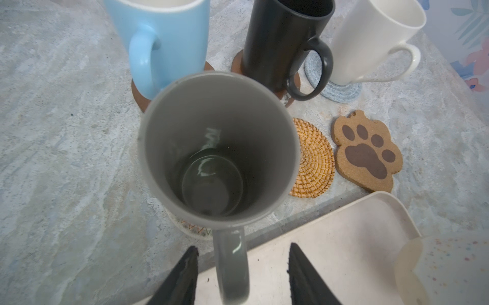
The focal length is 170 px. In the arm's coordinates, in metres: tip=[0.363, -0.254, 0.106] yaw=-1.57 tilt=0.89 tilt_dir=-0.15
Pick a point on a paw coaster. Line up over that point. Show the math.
Paw coaster: pixel (367, 153)
Going straight down, the gripper lands at: (239, 255)
Offset right in the image ~ 0.207 m
Offset up in the image ~ 0.111 m
Image right, in the arm's axes = (cos(yaw), sin(yaw)) = (cos(-1.57), sin(-1.57)) = (0.001, -1.000)
Image up, in the arm's axes = (-sin(yaw), cos(yaw)) = (1.000, 0.001)
Move = offset right * image right + offset up * image up = 0.207 * (0.001, -1.000) + 0.111 * (1.000, 0.001) = (0.111, -0.207) m
New position = tip + move = (0.363, -0.254) + (0.111, -0.207) = (0.474, -0.461) m
Length of the move = sqrt(0.111**2 + (-0.207)**2) = 0.235 m
Lined up before the move (within 0.02 m)? 0.235 >= 0.02, so no
